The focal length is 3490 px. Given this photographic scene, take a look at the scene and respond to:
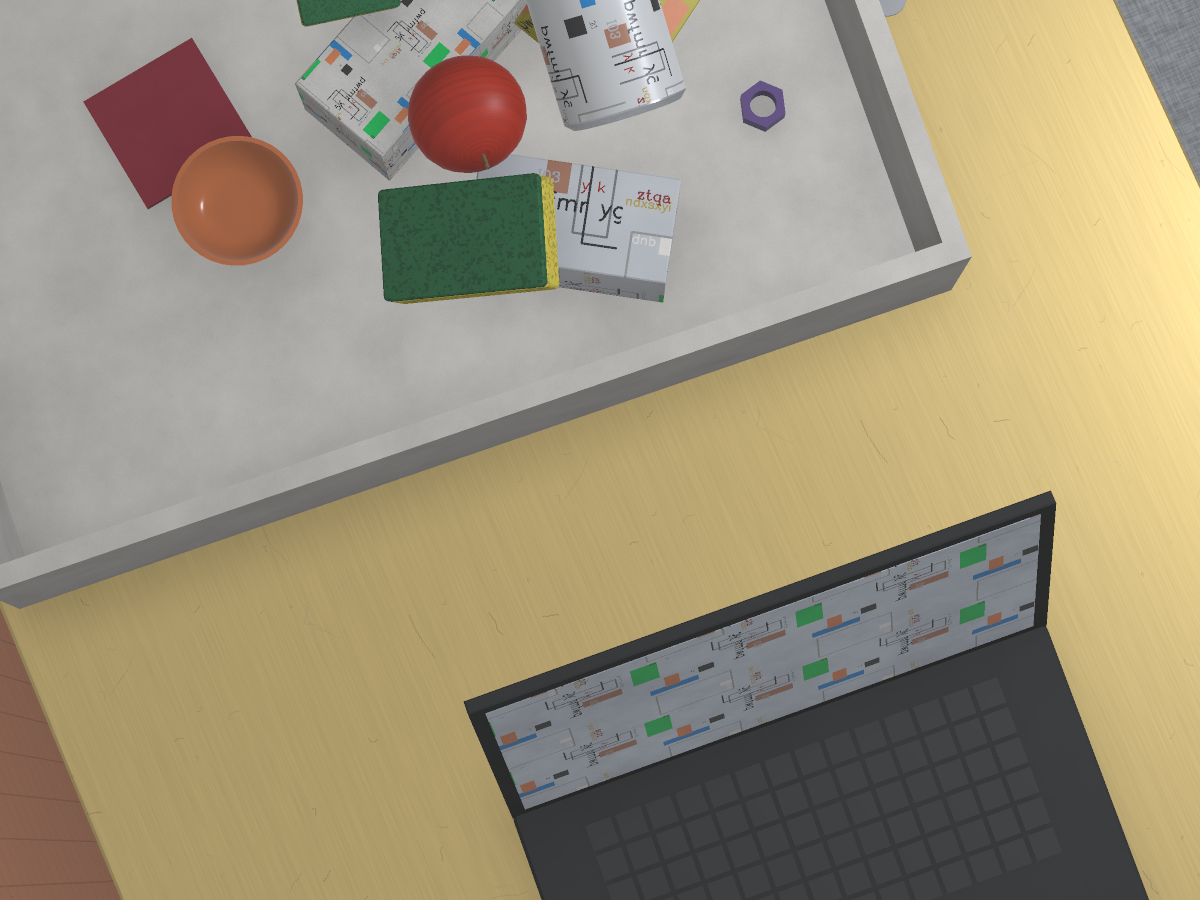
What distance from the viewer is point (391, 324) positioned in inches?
83.98

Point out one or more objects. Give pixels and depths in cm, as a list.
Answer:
- tile [164,118]: 214.3 cm
- laptop [824,742]: 209.4 cm

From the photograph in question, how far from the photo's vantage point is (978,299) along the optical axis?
2138 mm

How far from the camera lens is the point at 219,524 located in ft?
6.718

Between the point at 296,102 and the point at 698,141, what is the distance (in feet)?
0.816

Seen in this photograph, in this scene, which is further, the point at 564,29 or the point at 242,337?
the point at 242,337

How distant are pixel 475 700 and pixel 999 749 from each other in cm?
36.6

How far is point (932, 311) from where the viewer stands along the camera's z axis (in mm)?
2137

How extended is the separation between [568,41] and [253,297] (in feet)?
0.907

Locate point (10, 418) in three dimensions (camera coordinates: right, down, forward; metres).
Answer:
(-0.359, -0.019, 2.127)

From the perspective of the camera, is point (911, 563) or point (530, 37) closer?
point (911, 563)

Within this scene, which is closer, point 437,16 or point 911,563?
point 911,563

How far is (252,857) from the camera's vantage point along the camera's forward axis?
2.099 m

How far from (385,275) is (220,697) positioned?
27.8 cm

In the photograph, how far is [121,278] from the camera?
213.7 cm

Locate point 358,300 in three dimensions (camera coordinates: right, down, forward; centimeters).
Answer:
(-14.8, -9.1, 213.5)

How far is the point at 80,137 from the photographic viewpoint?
2147mm

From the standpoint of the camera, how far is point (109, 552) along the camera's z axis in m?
2.004
